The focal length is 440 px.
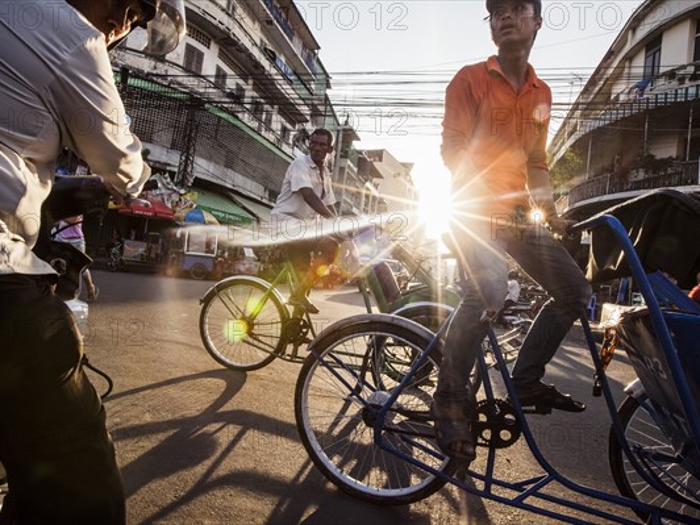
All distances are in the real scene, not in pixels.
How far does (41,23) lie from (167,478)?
1915mm

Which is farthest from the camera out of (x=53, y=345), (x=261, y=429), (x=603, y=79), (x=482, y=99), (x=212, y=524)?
(x=603, y=79)

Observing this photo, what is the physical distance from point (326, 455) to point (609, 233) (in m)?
1.73

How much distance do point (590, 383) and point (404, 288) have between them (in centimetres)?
275

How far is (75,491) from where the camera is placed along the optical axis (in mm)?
922

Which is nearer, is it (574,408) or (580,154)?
(574,408)

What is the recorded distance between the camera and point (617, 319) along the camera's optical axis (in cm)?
186

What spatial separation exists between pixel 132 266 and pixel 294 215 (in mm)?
14725

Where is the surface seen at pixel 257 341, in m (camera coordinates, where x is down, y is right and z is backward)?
(0.70, -0.82, -3.92)

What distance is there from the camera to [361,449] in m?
2.49

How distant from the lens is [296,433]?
2777 millimetres

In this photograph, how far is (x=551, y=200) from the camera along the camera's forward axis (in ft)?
7.57

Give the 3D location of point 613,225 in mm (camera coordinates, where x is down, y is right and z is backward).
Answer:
(-145, 1037, -1720)

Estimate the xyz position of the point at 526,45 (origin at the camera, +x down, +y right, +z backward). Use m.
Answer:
(-1.10, 0.89, -2.22)

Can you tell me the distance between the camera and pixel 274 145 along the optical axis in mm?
29877

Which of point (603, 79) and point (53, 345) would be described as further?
point (603, 79)

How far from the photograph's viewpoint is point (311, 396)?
2380mm

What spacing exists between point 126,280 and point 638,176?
23631 millimetres

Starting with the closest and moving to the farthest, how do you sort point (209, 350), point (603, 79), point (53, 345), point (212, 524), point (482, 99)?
point (53, 345) < point (212, 524) < point (482, 99) < point (209, 350) < point (603, 79)

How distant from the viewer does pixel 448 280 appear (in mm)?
4859

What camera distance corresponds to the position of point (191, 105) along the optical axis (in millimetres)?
20204

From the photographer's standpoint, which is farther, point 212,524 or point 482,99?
point 482,99

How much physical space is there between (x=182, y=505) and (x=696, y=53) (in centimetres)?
2793
